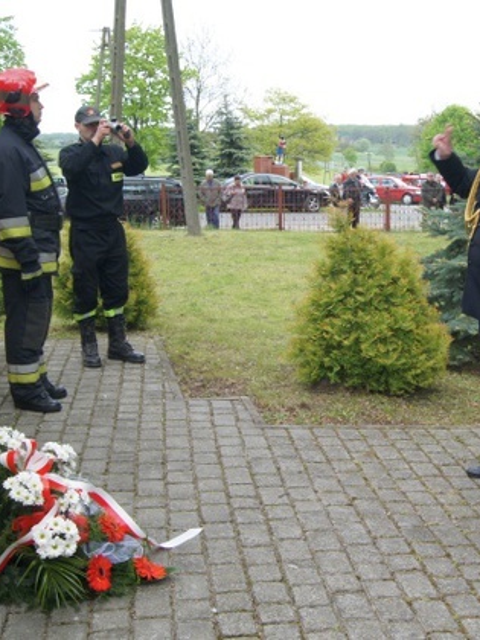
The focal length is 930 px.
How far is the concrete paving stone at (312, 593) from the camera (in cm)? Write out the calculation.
Opposite edges: (292, 595), (328, 593)
Actual size ≈ 15.6 cm
Apparent size = √((328 - 292)² + (595 - 593)²) = 36 px
Distance = focal length × actual size / apparent size = 930 × 15.6 / 36 = 403.0 cm
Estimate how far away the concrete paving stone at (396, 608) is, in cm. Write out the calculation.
Opposite edges: (375, 608), (411, 609)
Actual size ≈ 15.8 cm
Apparent size = √((411 - 375)² + (609 - 608)²) = 36 px
Distance = focal length × actual size / apparent size = 930 × 15.8 / 36 = 408.2 cm
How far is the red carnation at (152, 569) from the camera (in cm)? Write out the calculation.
Opposite edges: (133, 560), (165, 578)
Actual size ≈ 16.4 cm
Apparent size = √((165 - 133)² + (578 - 560)²) = 37 px
Distance = focal length × actual size / apparent size = 930 × 16.4 / 37 = 412.2 cm
